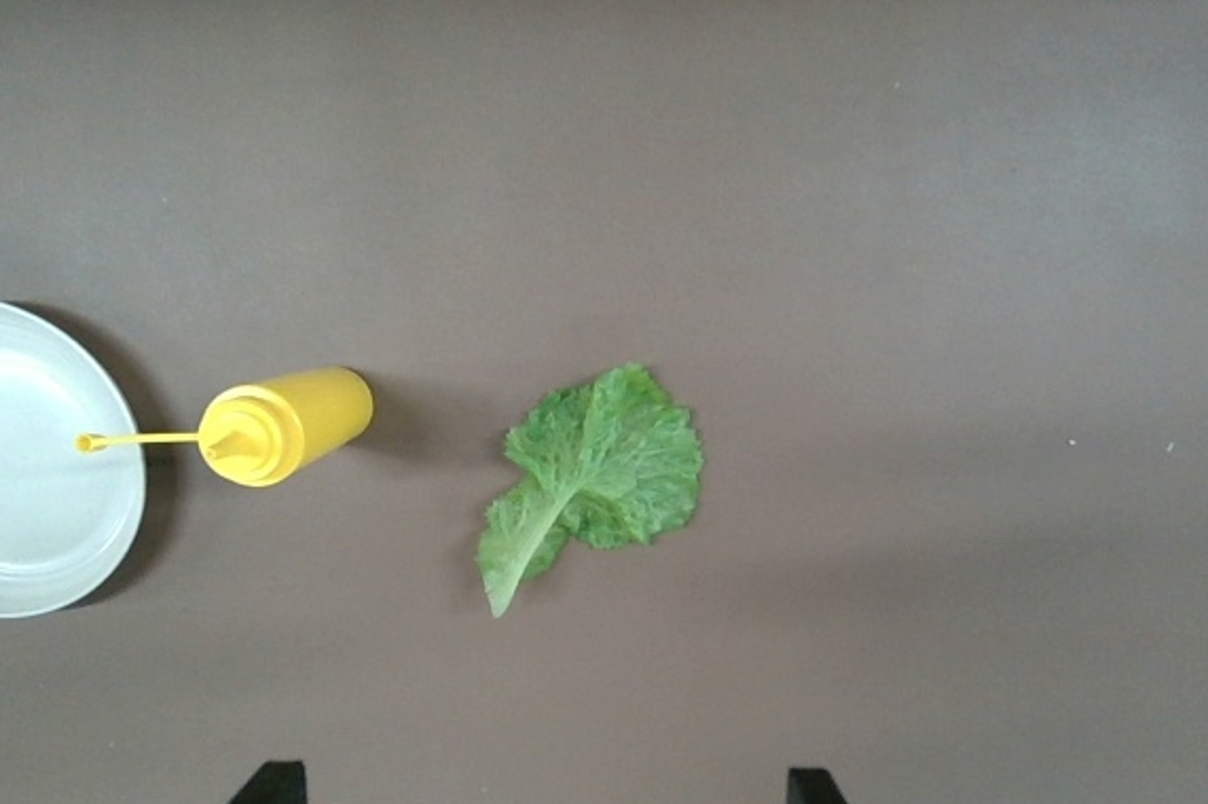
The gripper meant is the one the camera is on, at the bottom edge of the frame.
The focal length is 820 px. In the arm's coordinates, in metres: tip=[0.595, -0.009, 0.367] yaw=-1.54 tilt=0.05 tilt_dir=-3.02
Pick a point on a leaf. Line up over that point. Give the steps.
Leaf: at (606, 451)
Spot straight below the gripper: (581, 490)
Offset right in the image ≈ 0.015 m
Offset up in the image ≈ 0.023 m
Image right, in the arm's axes = (cos(yaw), sin(yaw)) = (cos(-1.54), sin(-1.54)) = (0.031, -1.000)
Image up, in the arm's axes = (-sin(yaw), cos(yaw)) = (1.000, 0.031)
Move = offset right × image right + offset up × image up = 0.015 × (0.031, -1.000) + 0.023 × (1.000, 0.031) = (0.023, -0.014) m
Goal = tip + move = (0.595, -0.009) + (0.023, -0.014) = (0.618, -0.023) m
Length of the move = √(0.023² + (-0.014)²) = 0.027 m
Lined up before the move (within 0.02 m)? 0.027 ≥ 0.02, so no
